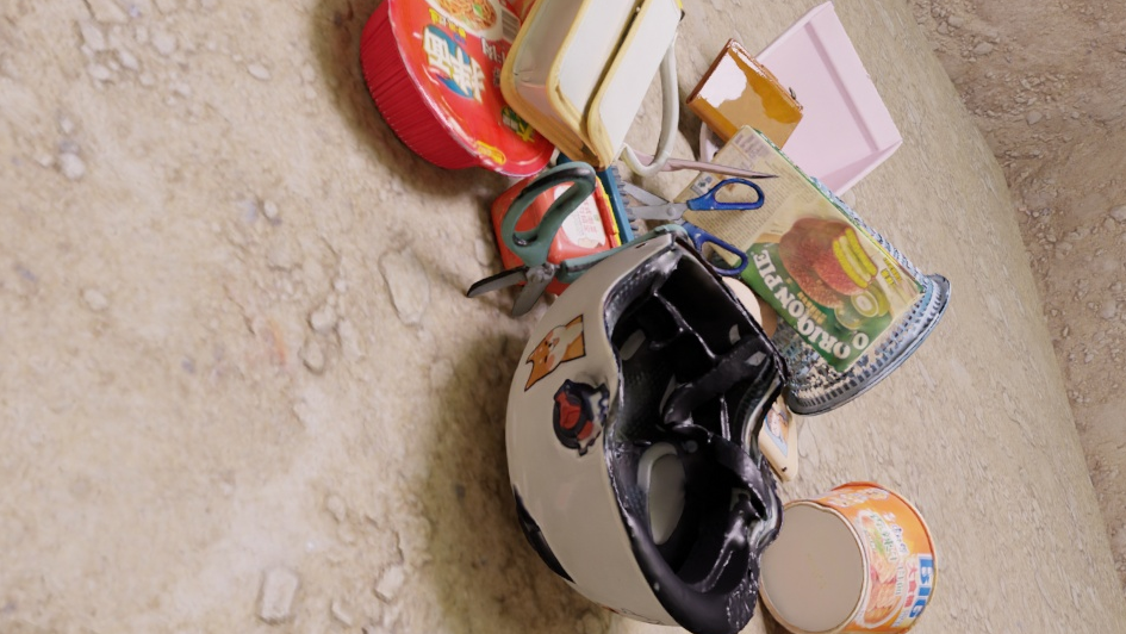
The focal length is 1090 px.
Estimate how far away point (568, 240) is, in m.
0.825
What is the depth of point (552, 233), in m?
0.788
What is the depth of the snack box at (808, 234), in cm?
107.7
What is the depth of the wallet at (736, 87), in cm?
129.4
